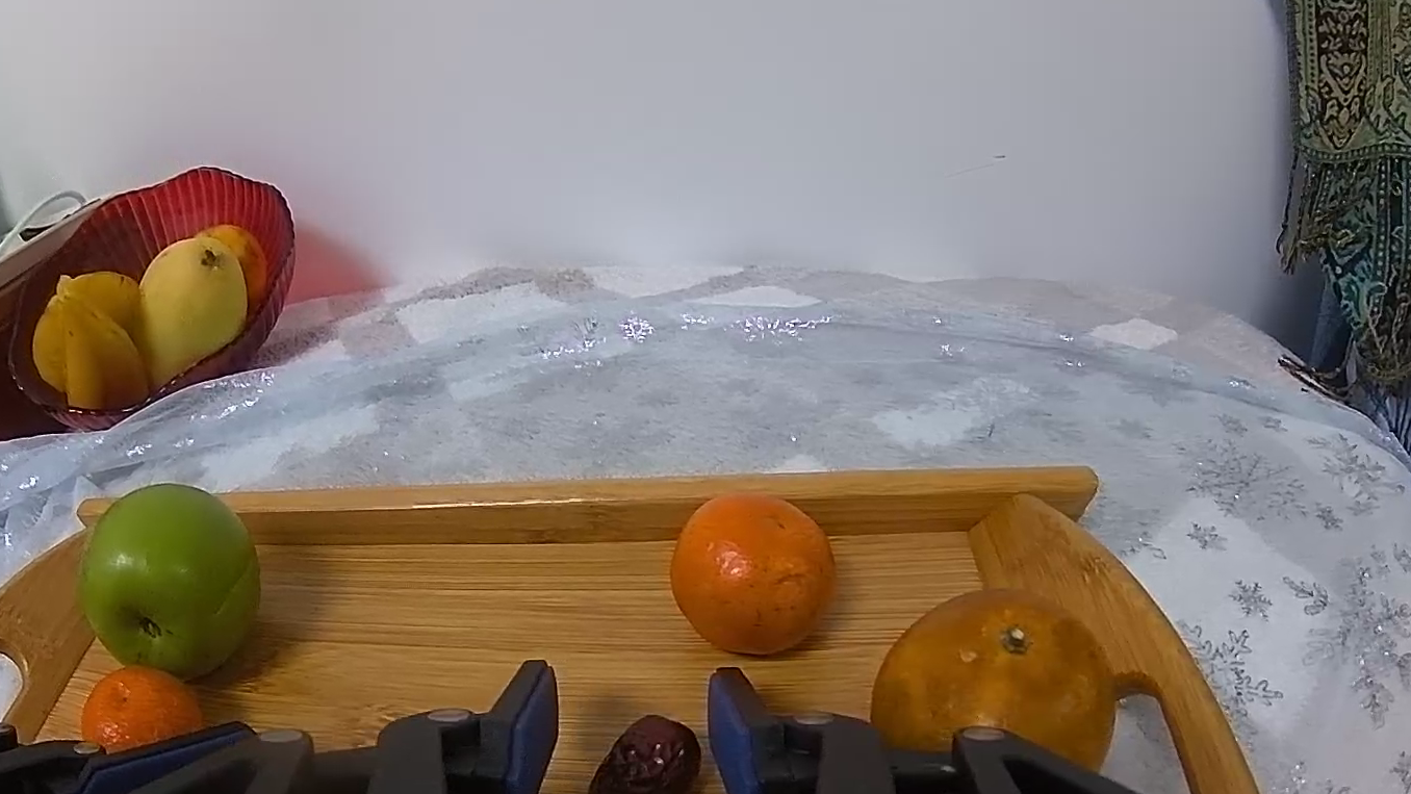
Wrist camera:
On the image's horizontal axis, does the dark purple fruit at <652, 766> fall left or right of the pale snowflake cloth at <1288, 540>? Answer: Left
Would a person carrying the red bowl at <132, 226> over to the dark purple fruit at <652, 766> have to move it toward the right or the left side of the photo? Answer: Right
The pale snowflake cloth at <1288, 540> is where the tangerine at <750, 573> has to end up. Which way does it move, left or right? Answer: Right
Does the tangerine measure narrower than 30 mm? Return a boolean. Answer: False
Going by the picture alone, is the pale snowflake cloth at <1288, 540> up or down from the dark purple fruit at <652, 766>? One word. Answer: Up
Answer farther or closer: relative to the camera, which way must the red bowl at <132, 226> move to reach the tangerine? Answer: Closer
